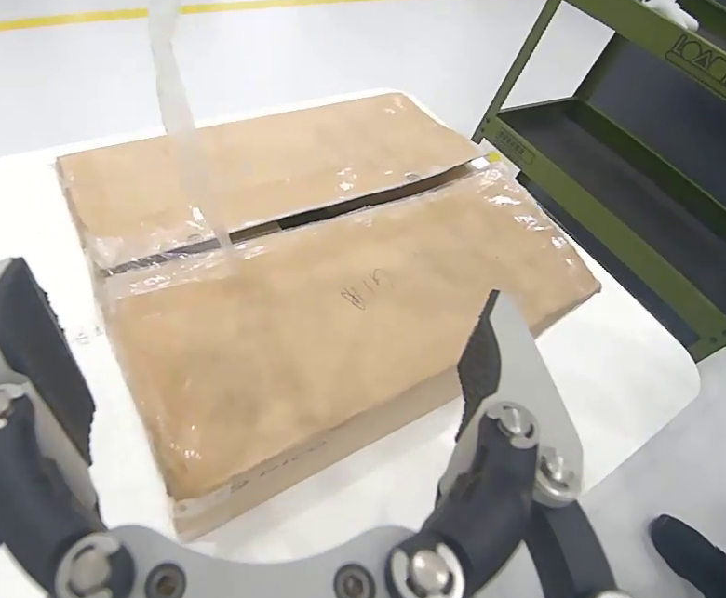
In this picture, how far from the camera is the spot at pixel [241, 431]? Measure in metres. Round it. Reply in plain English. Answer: Around 0.20 metres.
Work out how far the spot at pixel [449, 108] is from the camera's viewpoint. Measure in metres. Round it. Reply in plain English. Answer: Close to 2.12 metres.
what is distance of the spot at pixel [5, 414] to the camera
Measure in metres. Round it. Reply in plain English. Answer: Around 0.07 metres.
